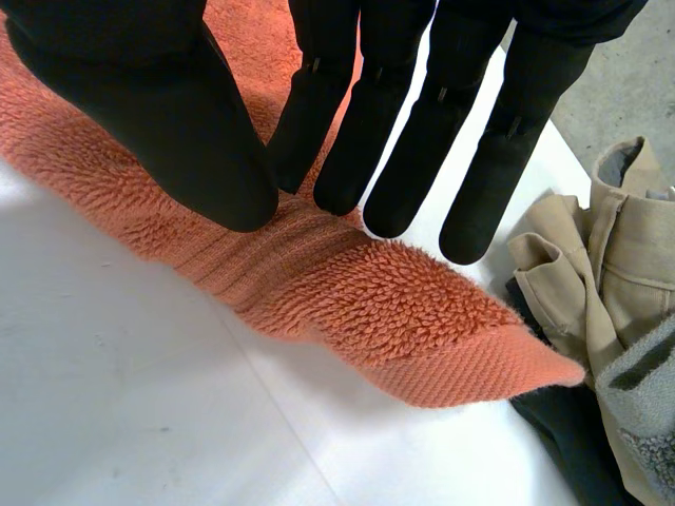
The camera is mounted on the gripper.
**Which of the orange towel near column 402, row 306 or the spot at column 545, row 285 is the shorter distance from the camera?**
orange towel near column 402, row 306

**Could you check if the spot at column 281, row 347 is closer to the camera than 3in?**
no

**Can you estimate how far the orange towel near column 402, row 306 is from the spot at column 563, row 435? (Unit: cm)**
15.2

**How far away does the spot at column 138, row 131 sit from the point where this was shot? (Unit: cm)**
6.0

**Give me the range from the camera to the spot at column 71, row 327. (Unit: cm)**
11.0

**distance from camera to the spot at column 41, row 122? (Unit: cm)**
11.8

